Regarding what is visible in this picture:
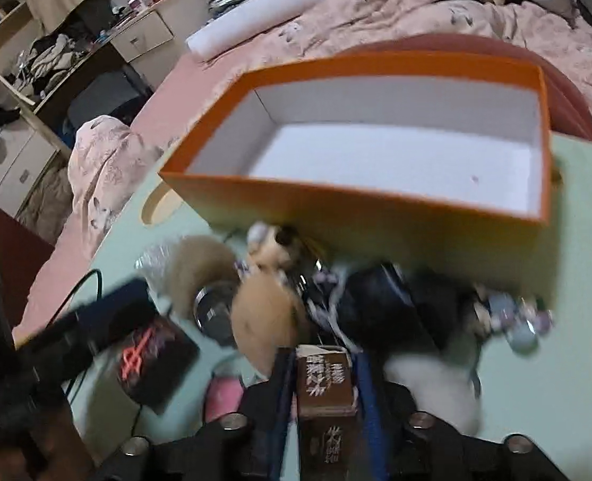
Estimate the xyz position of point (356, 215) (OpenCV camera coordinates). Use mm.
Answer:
(27, -11, 144)

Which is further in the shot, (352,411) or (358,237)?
(358,237)

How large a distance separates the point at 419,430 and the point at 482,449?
0.67 inches

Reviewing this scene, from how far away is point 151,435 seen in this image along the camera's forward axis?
6.57 inches

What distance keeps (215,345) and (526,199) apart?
8.46 inches

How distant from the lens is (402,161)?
0.213 m

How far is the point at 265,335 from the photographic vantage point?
0.445 feet

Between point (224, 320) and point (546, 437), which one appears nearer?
point (546, 437)

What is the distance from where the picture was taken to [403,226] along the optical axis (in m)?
0.134

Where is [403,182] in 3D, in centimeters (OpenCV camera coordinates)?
(6.9, -3.9, 20.3)

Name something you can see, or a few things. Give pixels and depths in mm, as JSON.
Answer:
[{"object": "brown card box", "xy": [326, 414], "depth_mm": 79}]

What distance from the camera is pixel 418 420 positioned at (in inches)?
2.57

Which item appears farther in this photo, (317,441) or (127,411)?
(127,411)

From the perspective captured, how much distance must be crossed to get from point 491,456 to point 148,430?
198 millimetres

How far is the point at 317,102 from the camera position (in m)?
0.243

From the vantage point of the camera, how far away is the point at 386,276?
0.405 feet

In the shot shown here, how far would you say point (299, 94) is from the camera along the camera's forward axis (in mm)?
241
